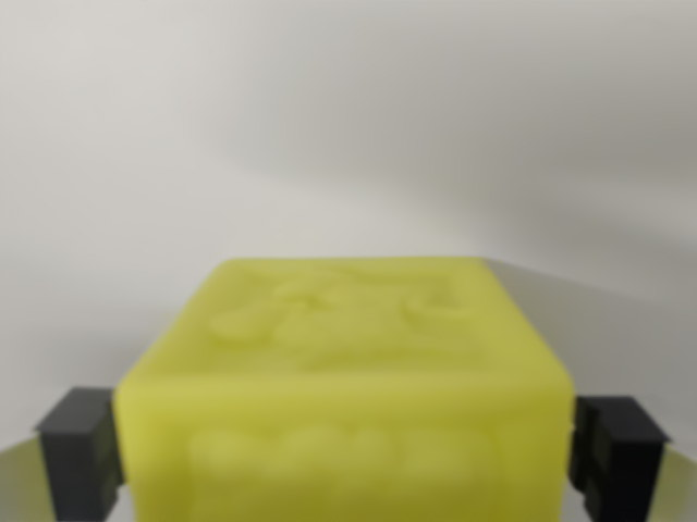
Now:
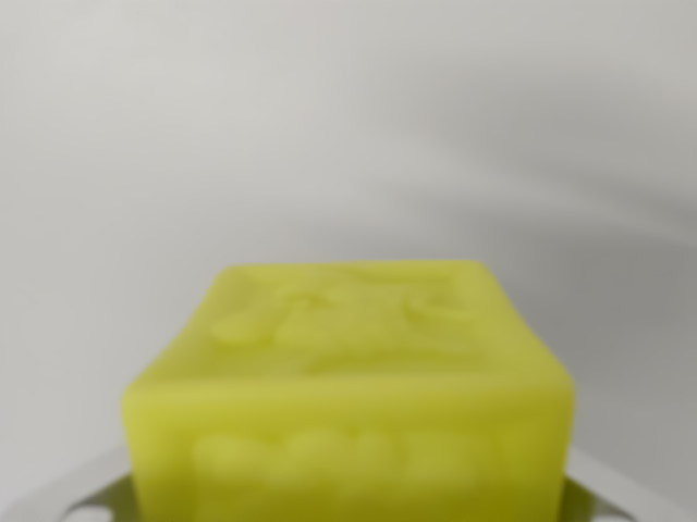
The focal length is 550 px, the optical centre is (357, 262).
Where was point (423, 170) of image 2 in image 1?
[513, 255]
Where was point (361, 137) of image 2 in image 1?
[369, 181]
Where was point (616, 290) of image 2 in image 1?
out of view
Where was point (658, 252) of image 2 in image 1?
out of view
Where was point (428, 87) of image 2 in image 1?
[536, 60]
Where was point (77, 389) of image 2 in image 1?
out of view
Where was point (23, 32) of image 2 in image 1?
out of view
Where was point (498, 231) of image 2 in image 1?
[677, 386]
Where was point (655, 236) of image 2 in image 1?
out of view
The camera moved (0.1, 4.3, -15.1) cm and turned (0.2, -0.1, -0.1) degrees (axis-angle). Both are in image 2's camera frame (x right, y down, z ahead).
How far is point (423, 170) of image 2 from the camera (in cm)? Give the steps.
Match in image 1: (513, 255)
Lens distortion: small
Without the rotation = (513, 255) rotated by (-0.2, 0.1, 0.1) degrees = (514, 257)
Disparity in x = 514 - 423 = 91 px
Pixels from centre = 514 - 357 = 157 px
Depth = (focal length * move right - pixels from centre * move ahead) / disparity = (550 * 0.1 - 157 * (-15.1)) / 91 = (55 - (-2370.7)) / 91 = 2425.7 / 91 = 26.7 cm
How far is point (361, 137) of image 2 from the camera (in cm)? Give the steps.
Match in image 1: (369, 181)
Lens distortion: small
Without the rotation = (369, 181) rotated by (-0.2, 0.1, 0.1) degrees = (370, 183)
Disparity in y = 183 - 137 = 46 px
Pixels from centre = 183 - 262 = -79 px
Depth = (focal length * move down - pixels from centre * move ahead) / disparity = (550 * 4.3 - (-79) * (-15.1)) / 46 = (2365 - 1192.9) / 46 = 1172.1 / 46 = 25.5 cm
